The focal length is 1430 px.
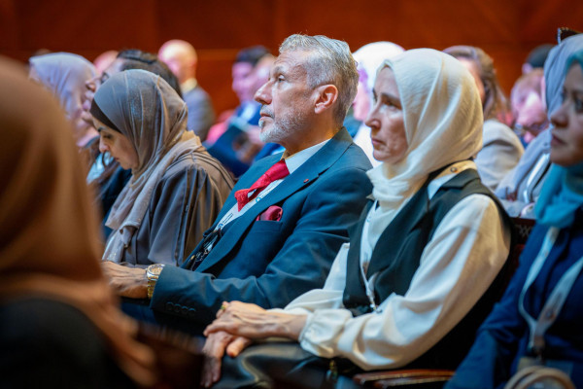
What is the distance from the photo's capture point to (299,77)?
5879 mm

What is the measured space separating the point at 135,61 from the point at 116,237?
1.77 m

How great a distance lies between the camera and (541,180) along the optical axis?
24.3ft

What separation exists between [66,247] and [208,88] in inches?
682

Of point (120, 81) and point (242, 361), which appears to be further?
point (120, 81)

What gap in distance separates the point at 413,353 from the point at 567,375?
700mm

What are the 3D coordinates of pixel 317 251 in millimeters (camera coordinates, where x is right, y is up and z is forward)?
(91, -202, 5055)

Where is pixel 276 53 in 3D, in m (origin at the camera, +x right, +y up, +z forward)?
(-0.20, 1.88, 19.11)

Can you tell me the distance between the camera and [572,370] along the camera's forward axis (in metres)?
3.45

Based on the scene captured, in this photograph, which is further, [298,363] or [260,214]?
[260,214]

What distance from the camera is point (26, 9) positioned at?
58.7 ft

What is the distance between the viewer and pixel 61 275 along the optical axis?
2459 millimetres

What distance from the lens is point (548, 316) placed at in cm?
355

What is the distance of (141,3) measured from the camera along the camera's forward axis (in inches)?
721

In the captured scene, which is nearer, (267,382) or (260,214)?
(267,382)

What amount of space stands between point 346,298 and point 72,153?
2.09 metres

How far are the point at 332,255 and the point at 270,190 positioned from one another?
755 millimetres

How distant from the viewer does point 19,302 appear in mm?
2359

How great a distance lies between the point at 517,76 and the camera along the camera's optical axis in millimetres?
18656

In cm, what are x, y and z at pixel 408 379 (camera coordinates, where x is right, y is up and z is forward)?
(30, -48, 369)

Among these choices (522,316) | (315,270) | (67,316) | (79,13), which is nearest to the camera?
(67,316)

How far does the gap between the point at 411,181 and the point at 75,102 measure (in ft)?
20.5

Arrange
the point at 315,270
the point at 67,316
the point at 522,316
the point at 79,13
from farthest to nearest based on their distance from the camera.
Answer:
1. the point at 79,13
2. the point at 315,270
3. the point at 522,316
4. the point at 67,316
